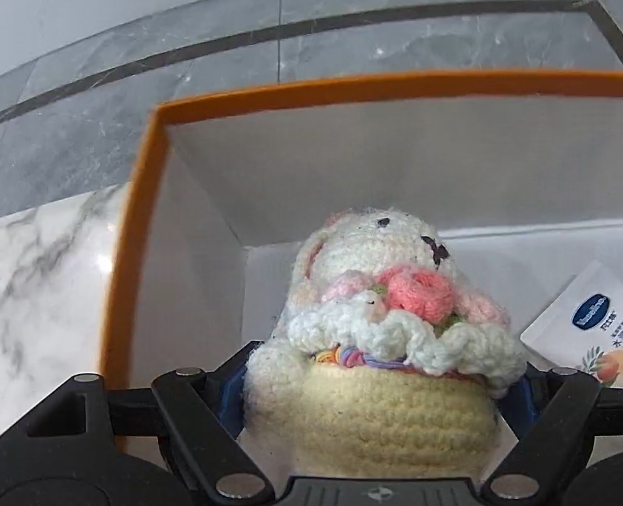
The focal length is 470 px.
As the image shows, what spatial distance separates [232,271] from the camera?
23.8 centimetres

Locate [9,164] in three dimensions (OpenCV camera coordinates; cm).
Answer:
(-77.2, -21.2, 98.8)

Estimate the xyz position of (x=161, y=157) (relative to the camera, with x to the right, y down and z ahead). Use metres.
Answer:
(-0.057, -0.035, 0.167)

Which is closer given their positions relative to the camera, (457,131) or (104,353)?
(104,353)

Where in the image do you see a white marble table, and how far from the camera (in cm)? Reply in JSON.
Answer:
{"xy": [2, 270], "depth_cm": 30.0}

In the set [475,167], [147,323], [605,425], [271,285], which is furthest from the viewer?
[271,285]

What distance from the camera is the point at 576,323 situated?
167mm

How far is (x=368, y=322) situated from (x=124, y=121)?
0.998 meters

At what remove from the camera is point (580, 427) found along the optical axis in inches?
2.72

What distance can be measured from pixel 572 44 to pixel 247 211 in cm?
93.1

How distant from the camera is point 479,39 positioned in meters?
0.854

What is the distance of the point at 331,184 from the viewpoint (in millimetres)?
199

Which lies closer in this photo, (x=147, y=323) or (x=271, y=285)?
(x=147, y=323)

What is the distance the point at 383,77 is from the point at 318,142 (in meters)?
0.039

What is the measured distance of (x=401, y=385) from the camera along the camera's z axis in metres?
0.084

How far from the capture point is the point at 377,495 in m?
0.059

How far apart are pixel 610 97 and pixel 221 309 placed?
19.1 centimetres

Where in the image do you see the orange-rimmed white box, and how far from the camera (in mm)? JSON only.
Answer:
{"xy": [440, 85], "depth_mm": 146}

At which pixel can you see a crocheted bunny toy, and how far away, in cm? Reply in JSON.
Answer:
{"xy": [376, 322], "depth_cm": 8.7}

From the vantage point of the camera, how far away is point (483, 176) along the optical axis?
18.8 cm
